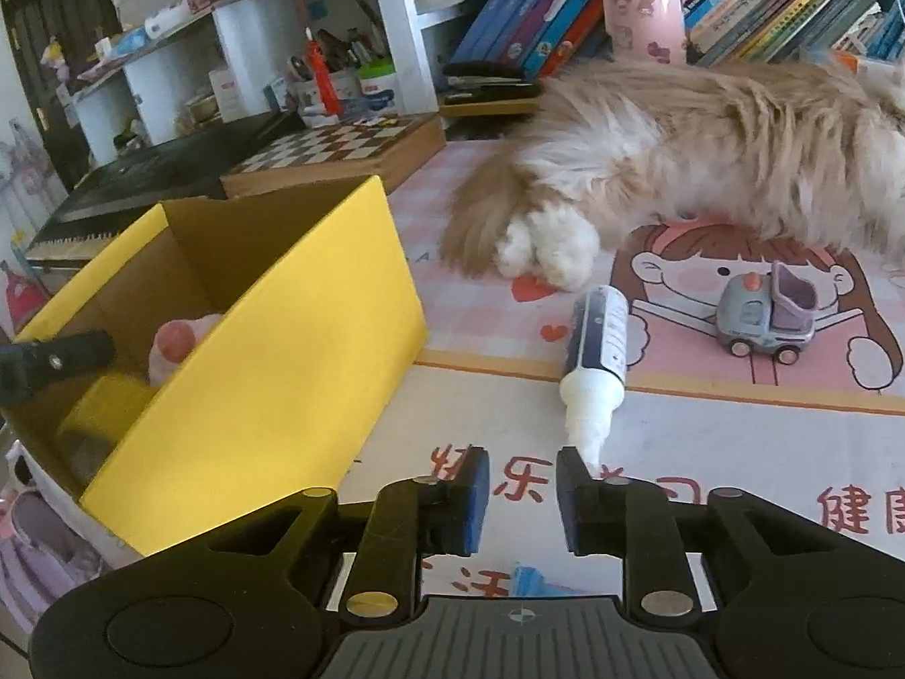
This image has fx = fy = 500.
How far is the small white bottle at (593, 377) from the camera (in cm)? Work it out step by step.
Physical size ≈ 2.9 cm
Edge pixels: (564, 372), (623, 384)
Size in pixels = √((623 − 564)² + (384 − 372)²) = 60 px
Distance from the camera = focal length × physical size / size in pixels = 500 × 2.9 / 60 = 24.2 cm
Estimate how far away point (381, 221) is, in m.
0.255
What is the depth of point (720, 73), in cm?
35.1
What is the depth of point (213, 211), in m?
0.301
